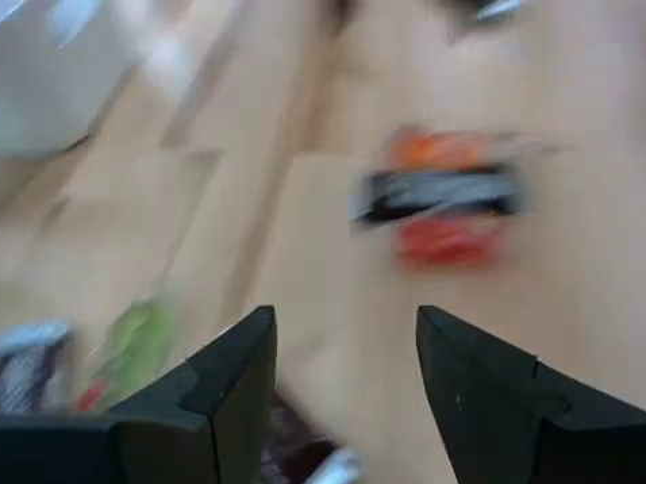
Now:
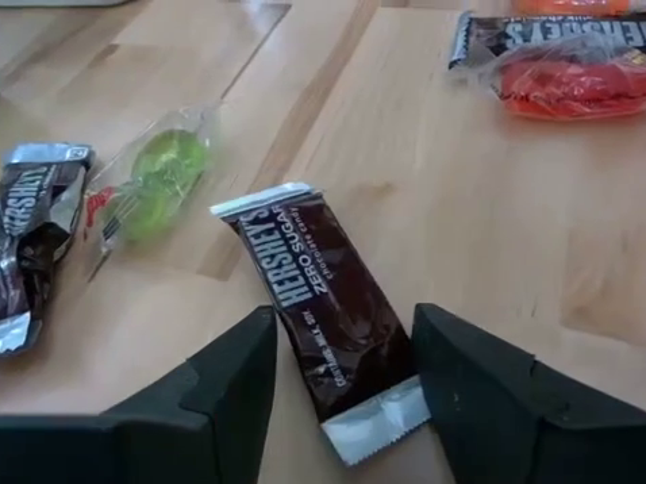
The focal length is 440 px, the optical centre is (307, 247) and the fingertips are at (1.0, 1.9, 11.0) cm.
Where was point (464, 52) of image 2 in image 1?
[365, 208]
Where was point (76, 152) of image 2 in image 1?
[56, 333]
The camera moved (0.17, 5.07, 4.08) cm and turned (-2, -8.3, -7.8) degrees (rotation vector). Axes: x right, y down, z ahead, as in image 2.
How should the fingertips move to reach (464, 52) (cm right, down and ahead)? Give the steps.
In image 1: (365, 208)
Lens distortion: small
Without the rotation = (365, 208) rotated by (2, 8.3, 7.8) degrees = (438, 204)
Parallax in y = 204 - 52 = 152 px
Pixels from centre = 204 - 247 = -43 px
Depth = (focal length × move down - pixels from centre × move ahead) / parallax = (440 × 5.07 - (-43) × 4.08) / 152 = (2230.8 - (-175.44)) / 152 = 2406.24 / 152 = 15.8 cm
Right of the camera = (x - centre x) × depth / focal length = (464 - 307) × 15.8 / 440 = 5.6 cm
Down from the camera = (y - centre y) × depth / focal length = (52 - 247) × 15.8 / 440 = -7.0 cm
From the fingertips = (right, down, depth) - fingertips = (5.6, -7.0, 15.8) - (1.0, 1.9, 11.0) = (4.6, -8.9, 4.8) cm
Would the fingertips close on that exact spot? no
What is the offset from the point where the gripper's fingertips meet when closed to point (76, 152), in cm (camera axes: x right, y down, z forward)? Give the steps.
In image 1: (56, 333)
Lens distortion: small
Without the rotation = (56, 333) rotated by (2, 8.3, 7.8) degrees = (128, 284)
Parallax in y = 284 - 152 = 132 px
Pixels from centre = 284 - 247 = 37 px
Depth = (focal length × move down - pixels from centre × move ahead) / parallax = (440 × 5.07 - 37 × 4.08) / 132 = (2230.8 - 150.96) / 132 = 2079.84 / 132 = 15.8 cm
Right of the camera = (x - centre x) × depth / focal length = (76 - 307) × 15.8 / 440 = -8.3 cm
Down from the camera = (y - centre y) × depth / focal length = (152 - 247) × 15.8 / 440 = -3.4 cm
From the fingertips = (right, down, depth) - fingertips = (-8.3, -3.4, 15.8) - (1.0, 1.9, 11.0) = (-9.3, -5.3, 4.8) cm
Would the fingertips close on that exact spot? no
